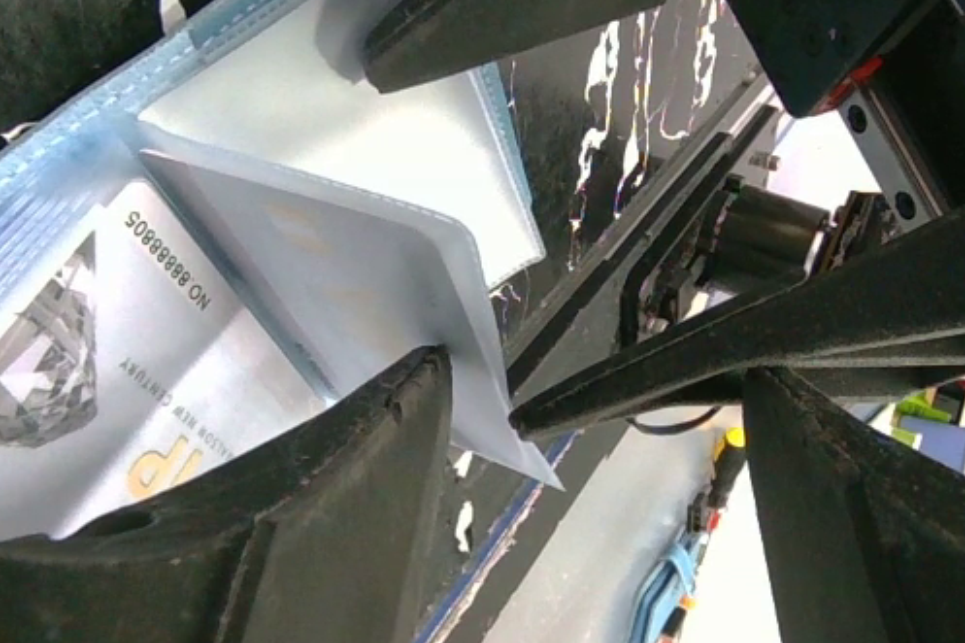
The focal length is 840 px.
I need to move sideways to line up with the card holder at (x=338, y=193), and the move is 4 cm to the left.
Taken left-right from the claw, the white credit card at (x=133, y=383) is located 7 cm to the left.
